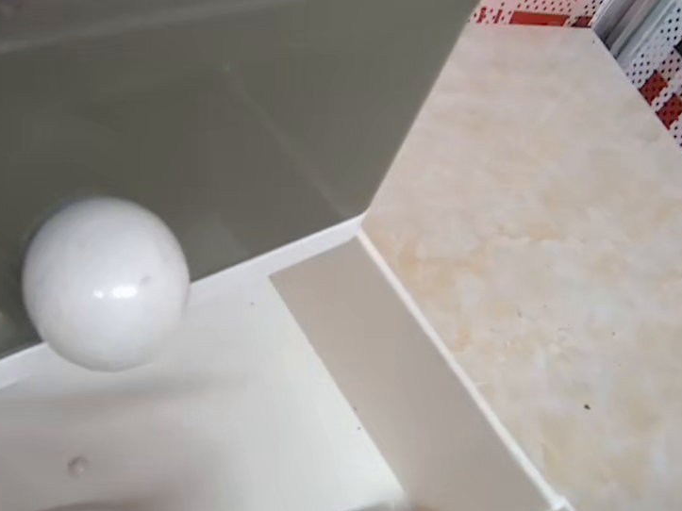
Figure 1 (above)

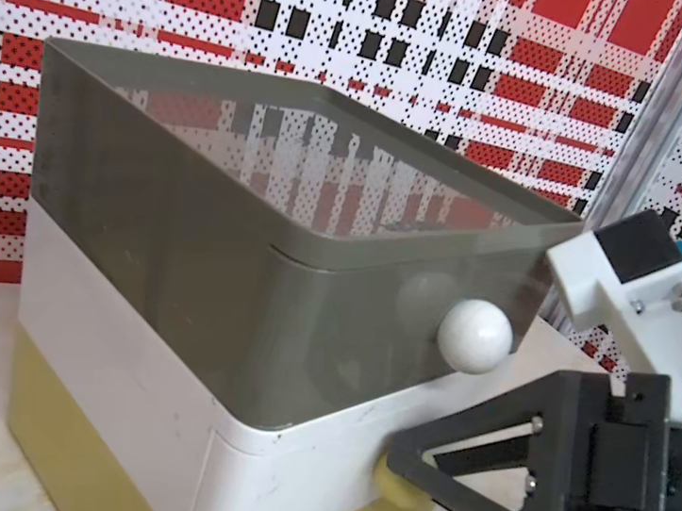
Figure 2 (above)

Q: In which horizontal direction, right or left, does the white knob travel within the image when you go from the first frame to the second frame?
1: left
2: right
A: 2
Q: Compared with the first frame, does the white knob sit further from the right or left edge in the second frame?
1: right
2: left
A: 2
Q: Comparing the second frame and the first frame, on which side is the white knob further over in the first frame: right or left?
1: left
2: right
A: 1
